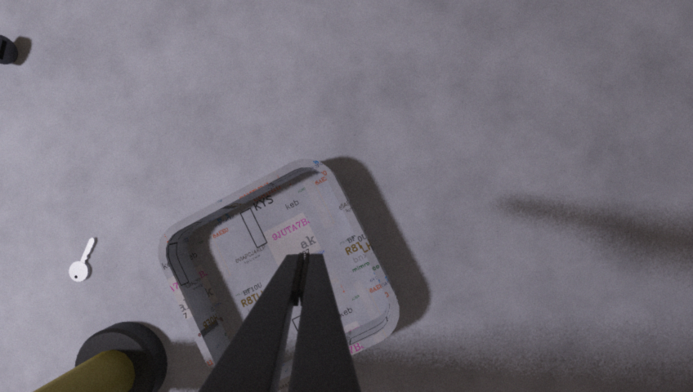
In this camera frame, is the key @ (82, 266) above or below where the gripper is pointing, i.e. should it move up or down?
Down
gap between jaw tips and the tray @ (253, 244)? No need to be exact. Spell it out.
Eighteen centimetres
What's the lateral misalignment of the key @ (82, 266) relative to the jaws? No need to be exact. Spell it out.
Left twenty-six centimetres
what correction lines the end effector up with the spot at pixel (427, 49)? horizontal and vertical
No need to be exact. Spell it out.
Right eleven centimetres, up twelve centimetres
